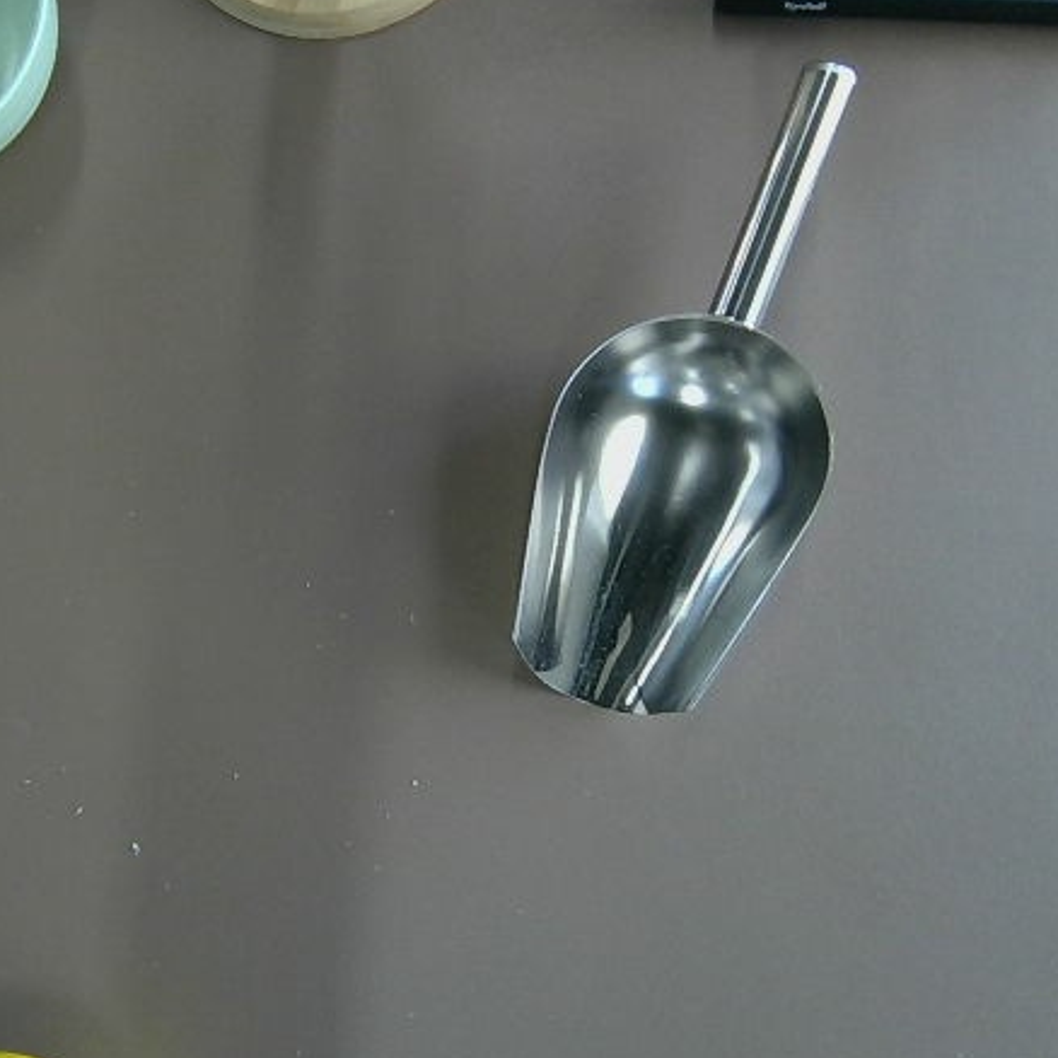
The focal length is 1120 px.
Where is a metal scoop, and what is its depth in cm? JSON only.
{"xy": [689, 438], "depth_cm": 41.3}
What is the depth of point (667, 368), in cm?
40.8
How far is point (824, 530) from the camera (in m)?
0.429
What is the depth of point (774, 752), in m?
0.423
